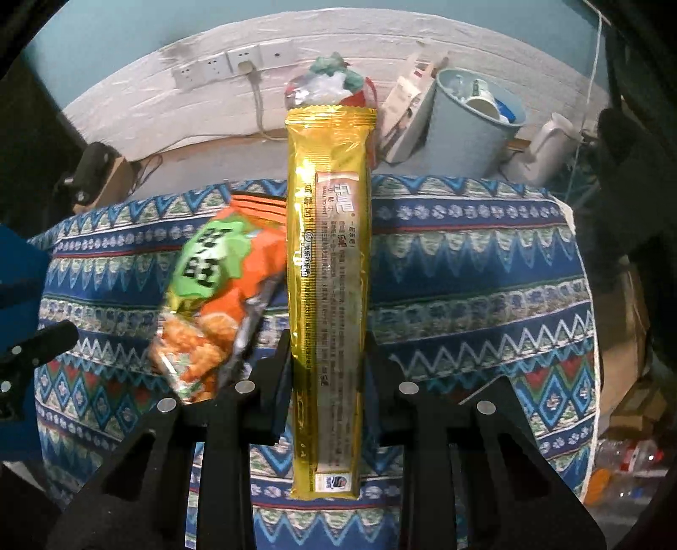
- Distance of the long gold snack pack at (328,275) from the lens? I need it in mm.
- Maybe 98mm.
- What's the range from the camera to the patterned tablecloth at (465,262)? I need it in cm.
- Around 18.0cm.
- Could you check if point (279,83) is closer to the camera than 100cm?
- Yes.
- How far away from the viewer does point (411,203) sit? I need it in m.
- About 0.183m.
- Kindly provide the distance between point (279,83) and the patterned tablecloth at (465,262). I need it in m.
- It comes to 0.678m.
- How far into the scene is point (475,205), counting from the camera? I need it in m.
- 0.181m or so.
